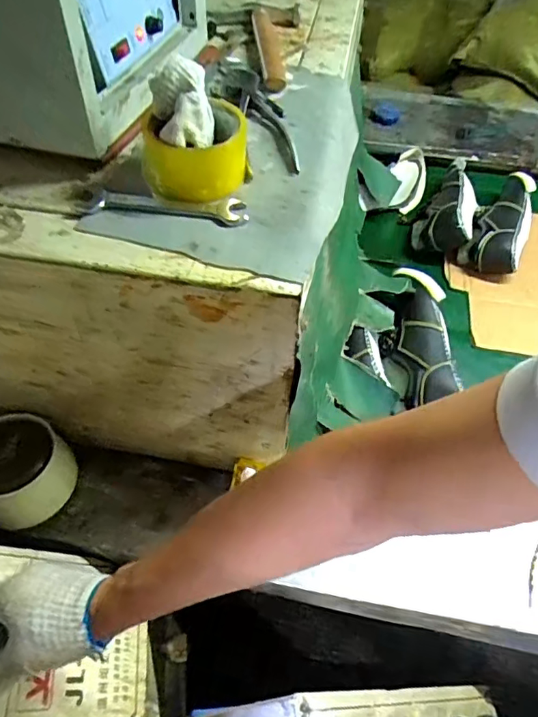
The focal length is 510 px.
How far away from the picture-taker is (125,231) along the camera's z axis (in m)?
0.442

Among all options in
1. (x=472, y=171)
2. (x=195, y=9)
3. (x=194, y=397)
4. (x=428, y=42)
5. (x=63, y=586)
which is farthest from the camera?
(x=428, y=42)

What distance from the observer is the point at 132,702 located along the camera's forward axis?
22.63 inches

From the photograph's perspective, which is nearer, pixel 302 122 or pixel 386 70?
pixel 302 122

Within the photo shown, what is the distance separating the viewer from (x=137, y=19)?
54.7 centimetres

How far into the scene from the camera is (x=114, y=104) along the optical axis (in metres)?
0.503

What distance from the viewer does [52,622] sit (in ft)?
1.451

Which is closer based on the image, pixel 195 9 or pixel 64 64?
pixel 64 64

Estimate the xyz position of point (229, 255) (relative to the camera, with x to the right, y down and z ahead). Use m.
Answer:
(-0.033, -0.085, 0.423)

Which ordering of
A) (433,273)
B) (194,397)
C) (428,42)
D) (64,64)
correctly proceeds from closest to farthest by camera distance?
(64,64)
(194,397)
(433,273)
(428,42)

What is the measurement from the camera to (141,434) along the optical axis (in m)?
0.631

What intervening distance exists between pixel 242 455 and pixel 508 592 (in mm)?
343

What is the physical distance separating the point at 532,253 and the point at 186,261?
2.757 ft

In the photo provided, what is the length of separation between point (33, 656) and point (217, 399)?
0.276 meters

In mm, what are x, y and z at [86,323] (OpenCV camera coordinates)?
(-168, -32, 471)

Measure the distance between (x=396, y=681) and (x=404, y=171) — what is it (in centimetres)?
109.9

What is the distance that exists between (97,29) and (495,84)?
1.513 m

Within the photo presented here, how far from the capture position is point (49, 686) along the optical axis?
1.730 feet

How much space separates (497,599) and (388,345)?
15.53 inches

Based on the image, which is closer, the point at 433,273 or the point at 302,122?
the point at 302,122

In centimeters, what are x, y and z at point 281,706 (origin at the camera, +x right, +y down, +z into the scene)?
(1.1, 30.1, 44.3)

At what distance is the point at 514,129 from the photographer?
1186 millimetres

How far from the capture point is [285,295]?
1.327 feet
